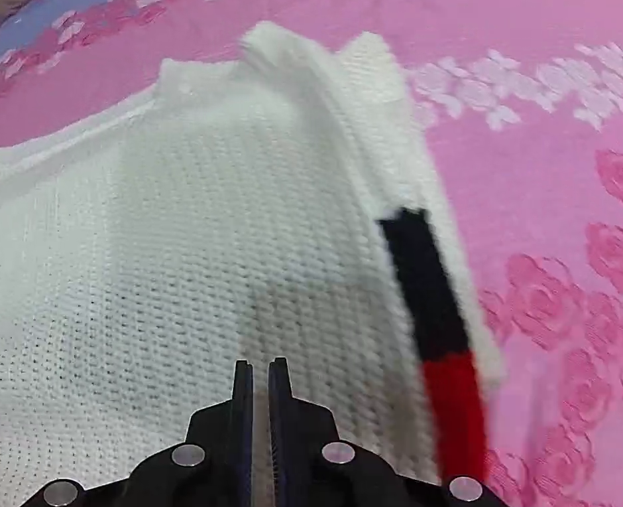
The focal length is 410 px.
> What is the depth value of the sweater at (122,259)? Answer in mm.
The depth is 169 mm.
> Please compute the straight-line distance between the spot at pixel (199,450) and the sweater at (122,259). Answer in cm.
Estimated: 12.0 cm.
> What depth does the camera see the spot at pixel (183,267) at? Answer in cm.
16.0 cm, roughly.
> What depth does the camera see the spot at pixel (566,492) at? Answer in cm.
12.1 cm from the camera.
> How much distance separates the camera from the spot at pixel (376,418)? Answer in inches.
Approximately 4.7 in.
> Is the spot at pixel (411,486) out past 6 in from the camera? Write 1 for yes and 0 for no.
0
